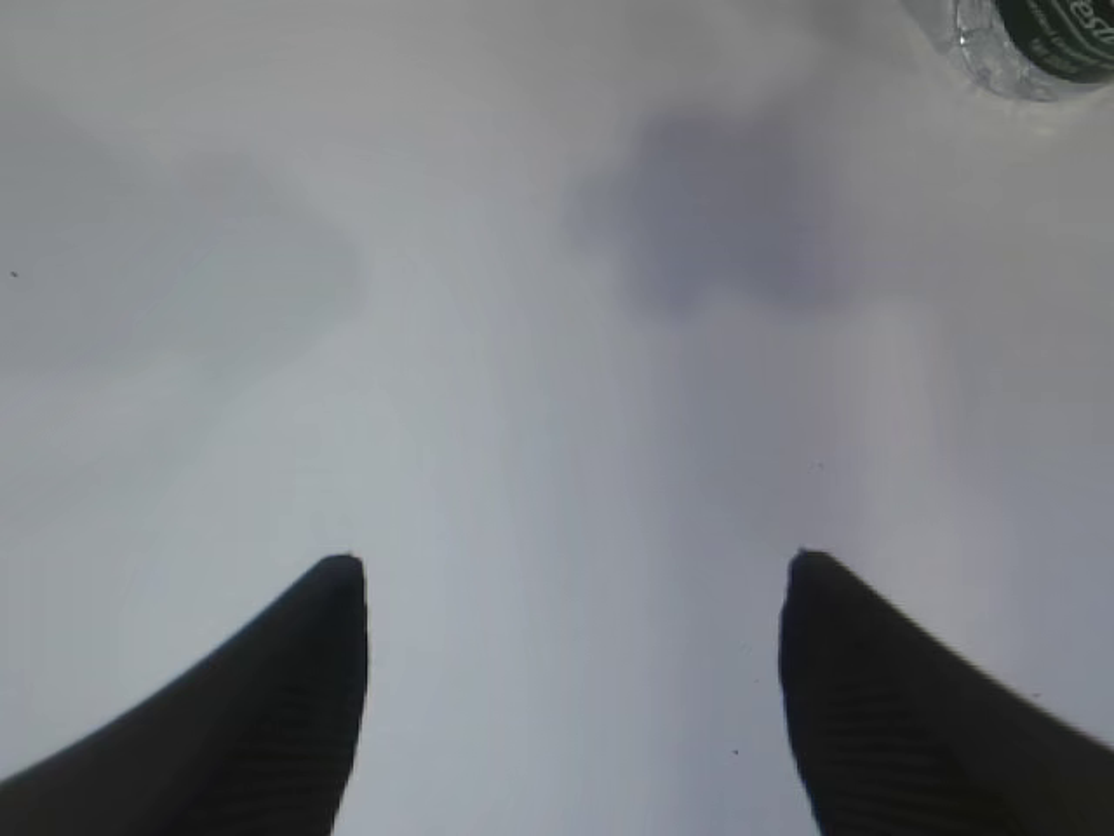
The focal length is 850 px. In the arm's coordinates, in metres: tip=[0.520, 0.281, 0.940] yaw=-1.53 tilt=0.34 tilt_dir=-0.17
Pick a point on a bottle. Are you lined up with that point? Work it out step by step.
Bottle: pixel (1038, 51)
Going straight down, the gripper lands at: (528, 468)
Gap right in the picture ≈ 0.148 m
Gap up in the picture ≈ 0.128 m
Picture right, in the arm's axes = (cos(yaw), sin(yaw)) = (cos(-1.53), sin(-1.53)) = (0.041, -0.999)
Picture up, in the arm's axes = (-sin(yaw), cos(yaw)) = (0.999, 0.041)
Move = gap right * picture right + gap up * picture up = 0.148 * (0.041, -0.999) + 0.128 * (0.999, 0.041) = (0.134, -0.143) m
New position = tip + move = (0.520, 0.281) + (0.134, -0.143) = (0.654, 0.138) m
Length of the move = sqrt(0.134^2 + (-0.143)^2) = 0.196 m
Lined up (within 0.02 m)? 0.196 >= 0.02, so no
